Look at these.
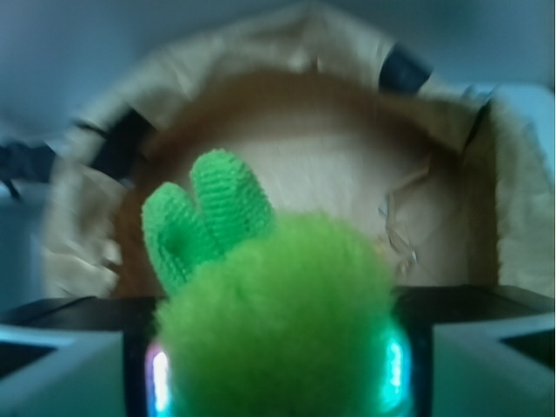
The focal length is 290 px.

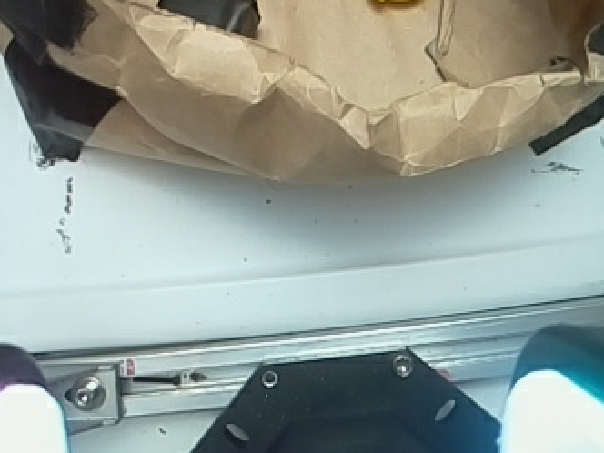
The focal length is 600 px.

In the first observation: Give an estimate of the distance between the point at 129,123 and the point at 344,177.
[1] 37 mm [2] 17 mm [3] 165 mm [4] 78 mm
[3]
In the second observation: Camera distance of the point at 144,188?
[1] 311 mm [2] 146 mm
[1]
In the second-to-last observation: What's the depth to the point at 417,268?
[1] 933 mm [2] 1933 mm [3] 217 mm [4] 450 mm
[3]
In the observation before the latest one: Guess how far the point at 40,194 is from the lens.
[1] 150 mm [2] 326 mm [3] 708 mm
[2]
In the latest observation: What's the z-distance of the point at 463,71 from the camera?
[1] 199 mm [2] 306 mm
[2]
